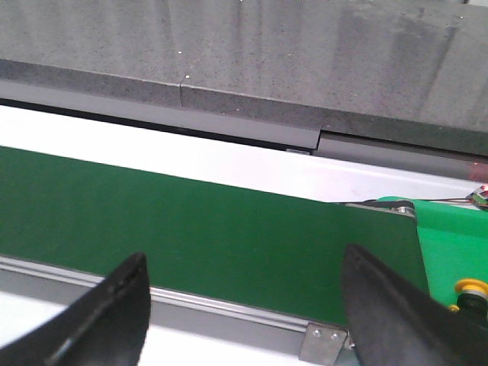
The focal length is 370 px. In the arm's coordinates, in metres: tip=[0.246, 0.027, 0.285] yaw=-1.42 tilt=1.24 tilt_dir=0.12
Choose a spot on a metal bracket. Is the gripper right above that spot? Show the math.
Metal bracket: at (324, 341)
Spot straight below the gripper: below the image
Error right in the image ≈ 0.088 m
Error up in the image ≈ 0.095 m
Image right, in the arm's axes = (cos(yaw), sin(yaw)) = (cos(-1.42), sin(-1.42)) = (0.150, -0.989)
Image up, in the arm's axes = (-sin(yaw), cos(yaw)) = (0.989, 0.150)
Move = error right * image right + error up * image up = 0.088 * (0.150, -0.989) + 0.095 * (0.989, 0.150) = (0.107, -0.073) m
Target = tip + move = (0.246, 0.027) + (0.107, -0.073) = (0.353, -0.046) m
Distance to move = sqrt(0.107^2 + (-0.073)^2) = 0.130 m
Lined up (within 0.02 m)? 0.130 >= 0.02, so no
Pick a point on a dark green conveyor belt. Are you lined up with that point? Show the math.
Dark green conveyor belt: at (260, 249)
Spot straight below the gripper: below the image
Error right in the image ≈ 0.032 m
Error up in the image ≈ 0.174 m
Image right, in the arm's axes = (cos(yaw), sin(yaw)) = (cos(-1.42), sin(-1.42)) = (0.150, -0.989)
Image up, in the arm's axes = (-sin(yaw), cos(yaw)) = (0.989, 0.150)
Move = error right * image right + error up * image up = 0.032 * (0.150, -0.989) + 0.174 * (0.989, 0.150) = (0.177, -0.006) m
Target = tip + move = (0.246, 0.027) + (0.177, -0.006) = (0.423, 0.021) m
Distance to move = sqrt(0.177^2 + (-0.006)^2) = 0.177 m
Lined up (within 0.02 m)? 0.177 >= 0.02, so no
